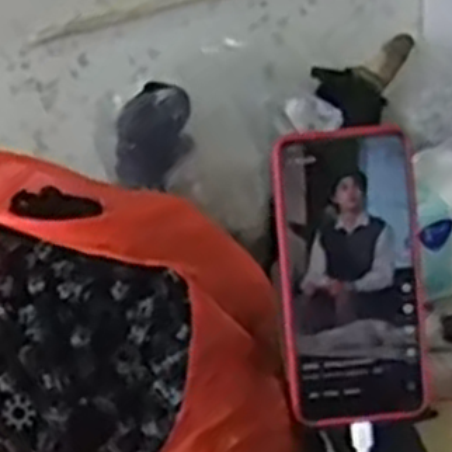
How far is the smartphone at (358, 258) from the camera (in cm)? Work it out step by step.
Opposite edges: (337, 129), (360, 422)
Real size parallel to the image plane ≈ 16.4 cm
Size in the image = √((360 − 337)² + (422 − 129)²) = 294 px
Focal length ≈ 1050 px
Distance from the camera = focal length × real size / size in the image = 1050 × 16.4 / 294 = 58.6 cm
